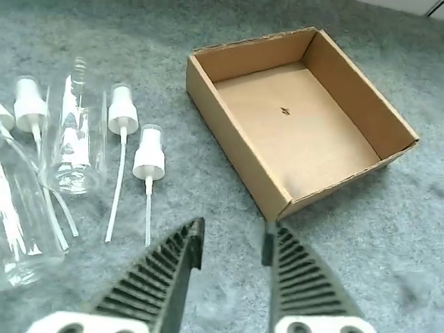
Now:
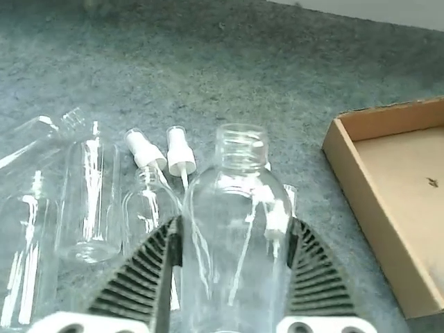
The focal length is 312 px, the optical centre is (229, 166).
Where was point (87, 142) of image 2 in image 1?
out of view
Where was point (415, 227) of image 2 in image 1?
[273, 149]
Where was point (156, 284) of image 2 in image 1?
on the gripper
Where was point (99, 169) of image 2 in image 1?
out of view
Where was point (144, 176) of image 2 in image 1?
out of view
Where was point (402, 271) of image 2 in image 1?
[259, 182]
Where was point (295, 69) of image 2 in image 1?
[154, 17]
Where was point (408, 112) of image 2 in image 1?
[258, 49]
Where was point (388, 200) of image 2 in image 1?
[249, 130]
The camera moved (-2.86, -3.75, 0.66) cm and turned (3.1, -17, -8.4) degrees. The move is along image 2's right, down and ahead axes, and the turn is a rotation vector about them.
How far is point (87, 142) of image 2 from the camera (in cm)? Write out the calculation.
Match in image 1: out of view, so can't triangulate
Depth by eye ≈ 28.4 cm
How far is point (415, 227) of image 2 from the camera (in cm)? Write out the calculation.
Match in image 1: (273, 149)
Lens distortion: small
Corrected for the turn = (273, 149) rotated by (-3.1, 17, 8.4) degrees = (375, 180)
Shift in y = 180 − 227 = -47 px
Pixels from centre = 180 − 166 = 14 px
Depth = (focal length × move down − pixels from centre × move ahead) / shift = (312 × (-3.75) − 14 × 0.66) / (-47) = (-1170 − 9.24) / (-47) = -1179.24 / (-47) = 25.1 cm
